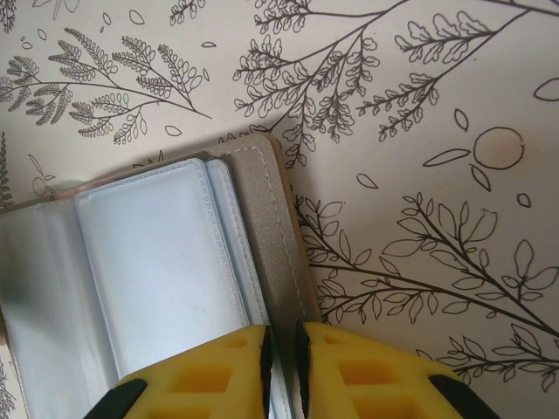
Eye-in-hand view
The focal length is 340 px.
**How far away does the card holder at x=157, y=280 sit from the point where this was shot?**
11 cm

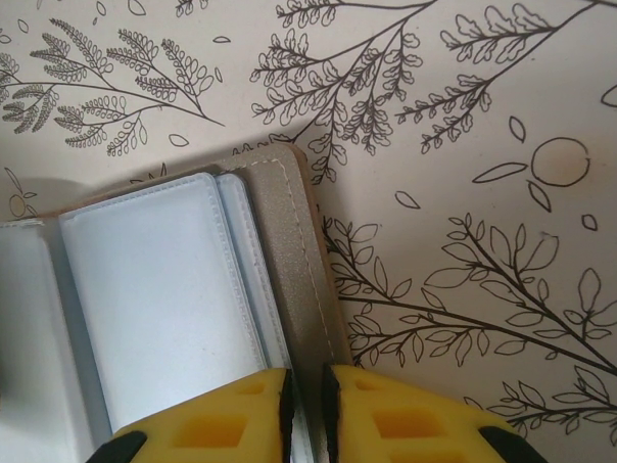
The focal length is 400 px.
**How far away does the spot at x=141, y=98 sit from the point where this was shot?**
11 cm

